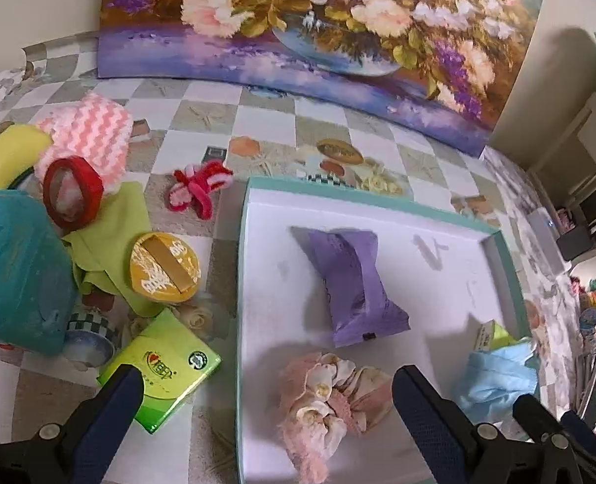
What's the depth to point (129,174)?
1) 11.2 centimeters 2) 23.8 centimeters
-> 2
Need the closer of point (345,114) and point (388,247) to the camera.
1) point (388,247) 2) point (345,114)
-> 1
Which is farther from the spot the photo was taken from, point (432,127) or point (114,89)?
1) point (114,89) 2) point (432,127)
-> 2
